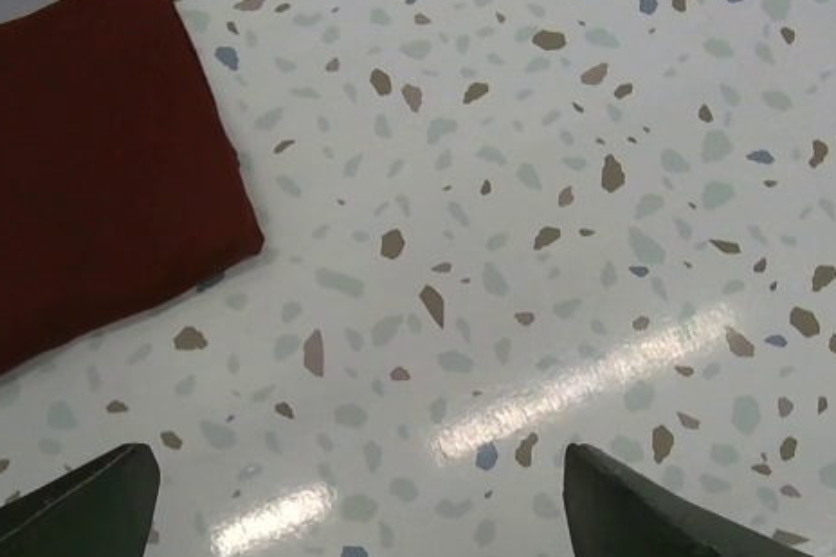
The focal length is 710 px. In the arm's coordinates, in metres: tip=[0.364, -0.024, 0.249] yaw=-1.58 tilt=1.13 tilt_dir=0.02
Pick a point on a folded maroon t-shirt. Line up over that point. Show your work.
Folded maroon t-shirt: at (26, 175)
Spot straight below the gripper: (405, 517)
Offset right in the picture ≈ -0.226 m
Offset up in the picture ≈ 0.197 m
Picture right, in the arm's axes = (cos(yaw), sin(yaw)) = (cos(-1.58), sin(-1.58)) = (-0.009, -1.000)
Picture up, in the arm's axes = (-sin(yaw), cos(yaw)) = (1.000, -0.009)
Move = offset right × picture right + offset up × picture up = -0.226 × (-0.009, -1.000) + 0.197 × (1.000, -0.009) = (0.199, 0.224) m
New position = tip + move = (0.364, -0.024) + (0.199, 0.224) = (0.563, 0.200) m
Distance to move = √(0.199² + 0.224²) = 0.300 m
Lined up before moving (within 0.02 m)? 0.300 ≥ 0.02, so no
